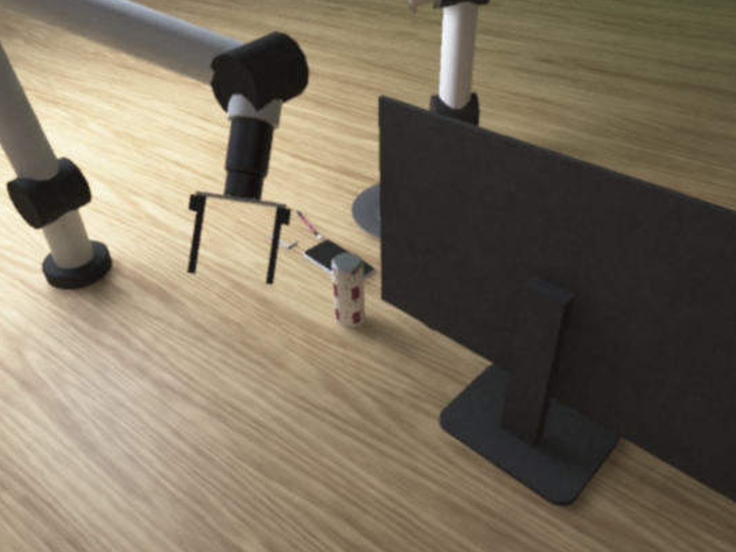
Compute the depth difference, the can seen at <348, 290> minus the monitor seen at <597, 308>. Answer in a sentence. Relative to the monitor seen at <597, 308>, the can seen at <348, 290> is further back by 32.0 centimetres.
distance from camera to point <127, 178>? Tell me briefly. The distance from the camera to point <127, 178> is 157.2 centimetres.
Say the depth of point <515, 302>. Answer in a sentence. In this image, the depth of point <515, 302> is roughly 83.4 centimetres.
